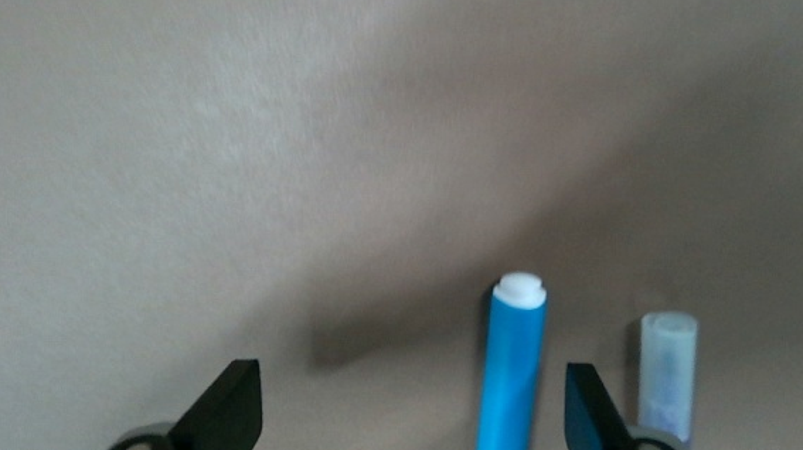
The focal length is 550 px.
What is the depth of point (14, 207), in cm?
16.6
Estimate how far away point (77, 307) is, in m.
0.172
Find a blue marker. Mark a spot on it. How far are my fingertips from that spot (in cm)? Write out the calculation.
Where the fingertips would meet: at (419, 378), depth ≈ 16.4 cm
Blue marker: at (507, 396), depth ≈ 16.1 cm
Ahead = object depth - fingertip depth = 16.1 - 16.4 = -0.3 cm
Right of the fingertips ≈ 2.6 cm
Down from the fingertips ≈ 0.4 cm
Straight-line distance = √(ahead² + right² + down²) = √((-0.3)² + 2.6² + 0.4²) = 2.6 cm
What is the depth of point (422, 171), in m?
0.162
